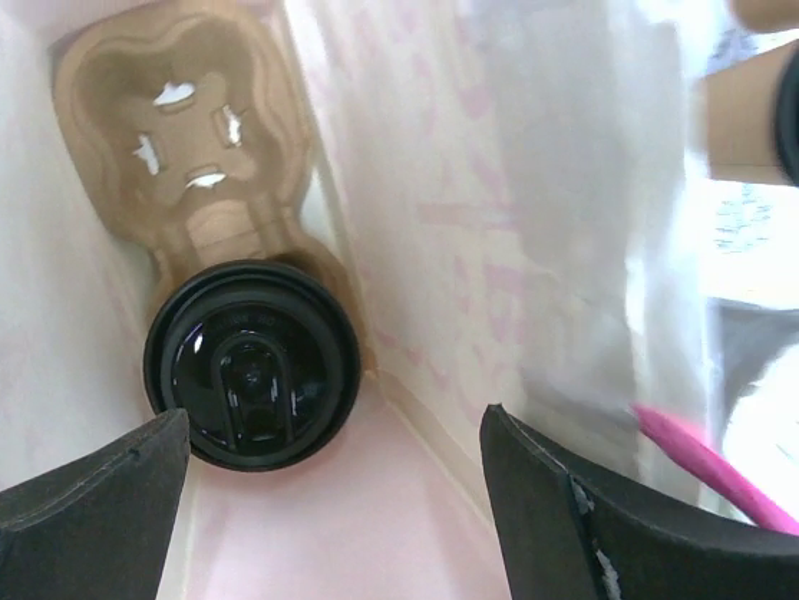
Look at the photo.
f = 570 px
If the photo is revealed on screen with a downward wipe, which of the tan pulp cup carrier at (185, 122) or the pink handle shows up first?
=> The tan pulp cup carrier
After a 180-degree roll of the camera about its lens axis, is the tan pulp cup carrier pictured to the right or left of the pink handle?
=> Right
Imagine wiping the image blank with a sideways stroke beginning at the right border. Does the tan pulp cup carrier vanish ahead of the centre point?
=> No
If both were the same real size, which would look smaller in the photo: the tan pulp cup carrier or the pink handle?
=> The tan pulp cup carrier
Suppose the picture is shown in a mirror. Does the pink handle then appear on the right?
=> No
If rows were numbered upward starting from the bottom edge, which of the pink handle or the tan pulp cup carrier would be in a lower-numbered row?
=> The pink handle
